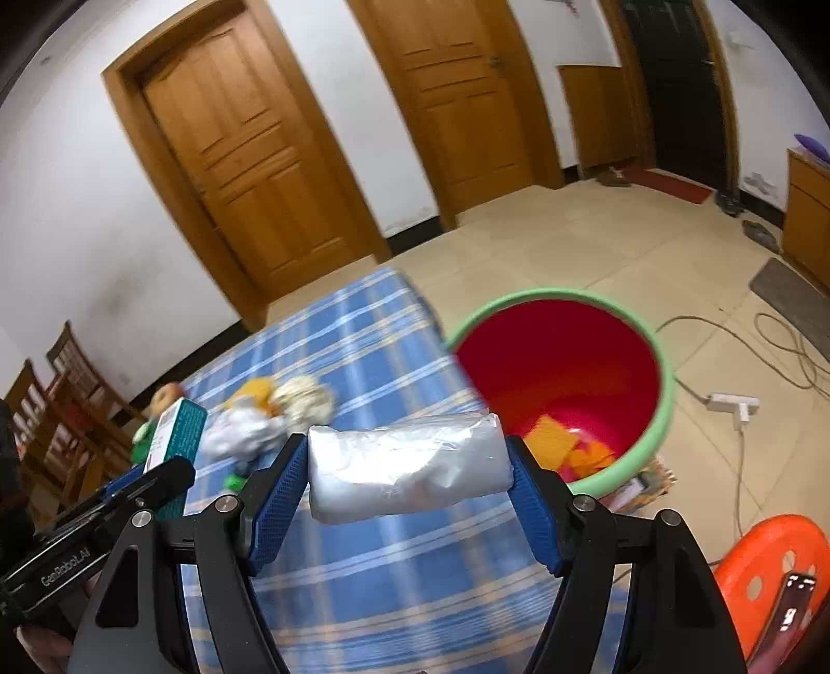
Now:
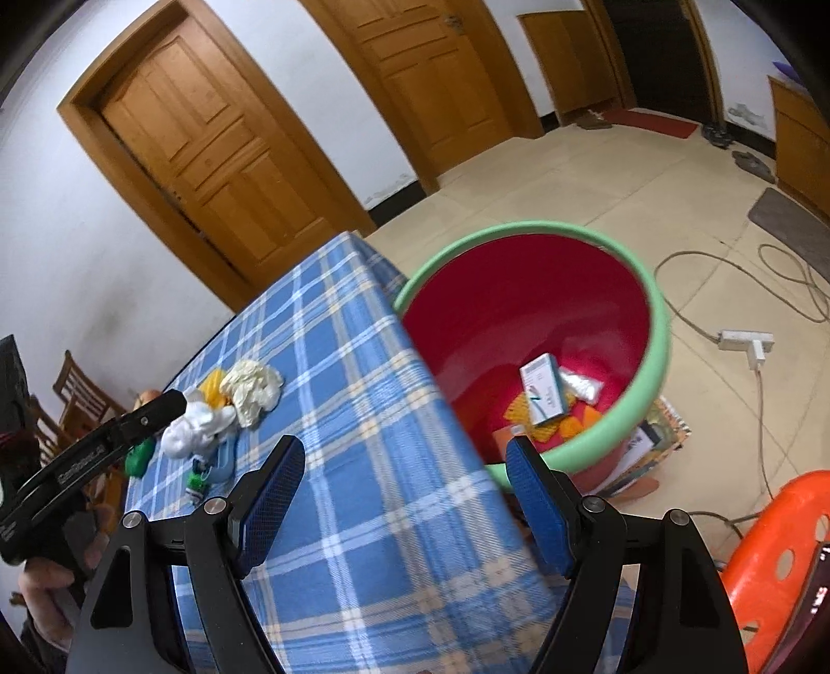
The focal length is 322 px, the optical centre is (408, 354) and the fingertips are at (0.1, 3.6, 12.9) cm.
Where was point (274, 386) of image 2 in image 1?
[331, 404]
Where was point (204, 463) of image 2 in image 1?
[243, 466]
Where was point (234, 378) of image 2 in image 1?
[292, 392]
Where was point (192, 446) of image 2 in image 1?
[236, 450]
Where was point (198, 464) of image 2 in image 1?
[237, 467]
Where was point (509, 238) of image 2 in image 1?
[540, 301]
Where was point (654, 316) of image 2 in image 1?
[665, 381]
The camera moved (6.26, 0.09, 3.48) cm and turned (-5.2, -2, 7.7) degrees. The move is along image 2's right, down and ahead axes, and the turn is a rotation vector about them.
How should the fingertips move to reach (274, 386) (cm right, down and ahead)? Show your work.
Match in image 1: (331, 404)
Lens distortion: too large to triangulate
Depth by eye: about 27.0 cm
Right of the camera: about -12.0 cm
Down from the camera: about 2.8 cm
Offset = (right, down, depth) - fingertips = (-12.0, 2.8, 27.0) - (0.1, 3.6, 12.9) = (-12.1, -0.8, 14.1) cm
Would closing now pinch that exact spot? no
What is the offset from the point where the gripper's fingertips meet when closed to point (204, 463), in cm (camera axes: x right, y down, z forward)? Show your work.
Match in image 1: (243, 466)
Lens distortion: too large to triangulate
Depth by eye: about 25.6 cm
Right of the camera: about -20.0 cm
Down from the camera: about 10.7 cm
Offset = (right, down, depth) - fingertips = (-20.0, 10.7, 25.6) - (0.1, 3.6, 12.9) = (-20.1, 7.1, 12.7) cm
Would closing now pinch that exact spot? no
